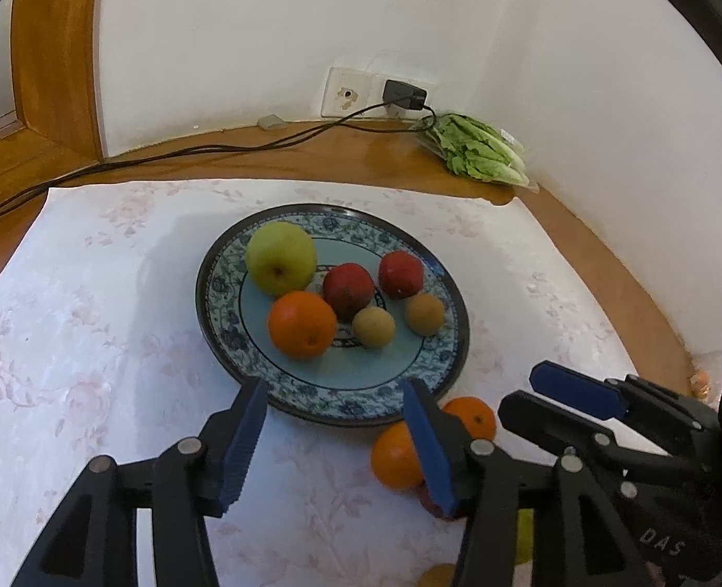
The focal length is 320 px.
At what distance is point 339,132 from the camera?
436 mm

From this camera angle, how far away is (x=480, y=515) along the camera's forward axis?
53 millimetres

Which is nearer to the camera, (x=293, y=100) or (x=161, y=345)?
(x=161, y=345)

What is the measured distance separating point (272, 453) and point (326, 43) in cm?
49.9

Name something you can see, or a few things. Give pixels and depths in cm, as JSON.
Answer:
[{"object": "blue-patterned plate", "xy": [222, 305], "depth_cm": 17.2}, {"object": "green apple", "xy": [281, 258], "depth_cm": 17.0}, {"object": "wooden bench", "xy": [357, 151], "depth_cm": 40.5}, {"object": "pale floral cloth", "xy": [86, 363], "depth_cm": 12.7}]

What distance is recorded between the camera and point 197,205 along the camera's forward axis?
0.243 meters

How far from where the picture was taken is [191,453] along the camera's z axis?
66 mm

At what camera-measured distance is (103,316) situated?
5.84 inches

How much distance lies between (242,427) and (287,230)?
0.120 metres

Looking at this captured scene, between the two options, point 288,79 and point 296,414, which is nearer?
point 296,414

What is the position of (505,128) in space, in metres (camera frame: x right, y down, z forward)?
(0.341, -0.379, 0.612)

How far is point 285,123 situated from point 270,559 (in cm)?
48.2

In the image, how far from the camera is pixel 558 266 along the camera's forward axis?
1.117 feet

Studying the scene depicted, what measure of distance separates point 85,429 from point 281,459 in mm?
106

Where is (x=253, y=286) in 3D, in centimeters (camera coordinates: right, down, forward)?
(-6.8, -0.4, 19.3)

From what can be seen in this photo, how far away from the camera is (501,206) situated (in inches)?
16.41

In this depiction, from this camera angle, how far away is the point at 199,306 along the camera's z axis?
0.155 metres

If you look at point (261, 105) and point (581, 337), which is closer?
point (581, 337)
